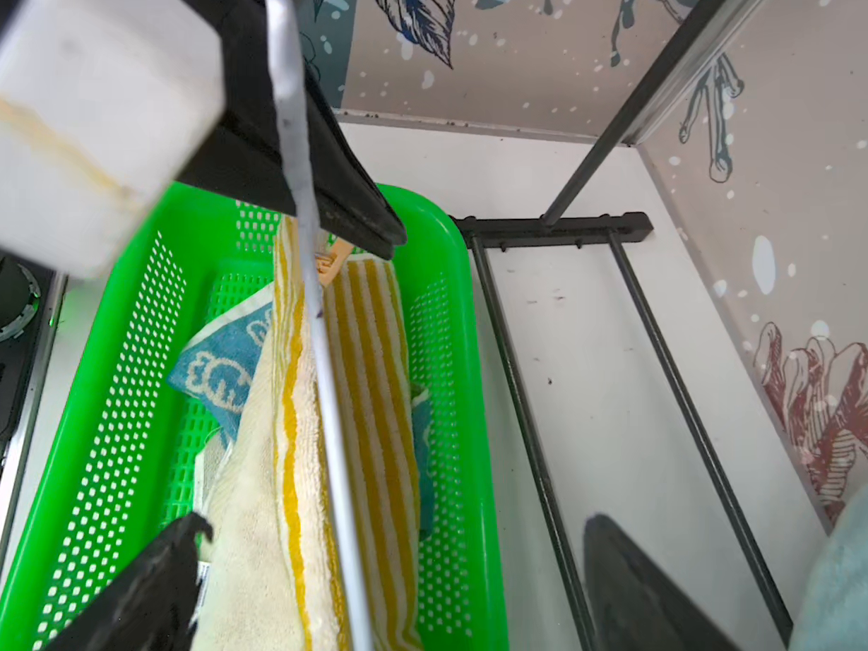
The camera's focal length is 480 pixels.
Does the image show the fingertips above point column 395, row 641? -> Yes.
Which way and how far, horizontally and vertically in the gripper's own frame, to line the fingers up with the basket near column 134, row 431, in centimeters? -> The in-plane displacement from the gripper axis to the basket near column 134, row 431 amounts to 18.2 centimeters to the left and 15.5 centimeters down.
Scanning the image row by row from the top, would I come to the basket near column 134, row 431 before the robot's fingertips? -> Yes.
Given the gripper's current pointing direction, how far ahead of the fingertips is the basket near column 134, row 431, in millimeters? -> 186 millimeters ahead.
